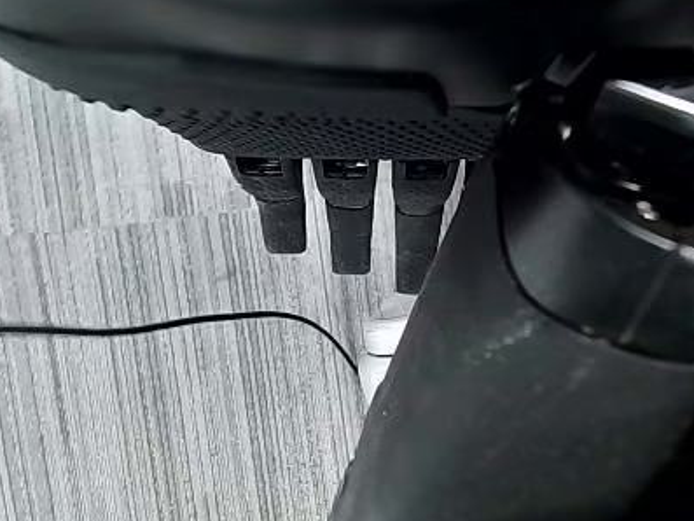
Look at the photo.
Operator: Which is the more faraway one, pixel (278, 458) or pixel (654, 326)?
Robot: pixel (278, 458)
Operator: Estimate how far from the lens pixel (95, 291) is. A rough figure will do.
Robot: roughly 27 inches
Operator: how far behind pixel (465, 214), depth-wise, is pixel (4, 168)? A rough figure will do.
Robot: roughly 24 inches
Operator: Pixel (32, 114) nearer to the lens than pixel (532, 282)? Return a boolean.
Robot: false
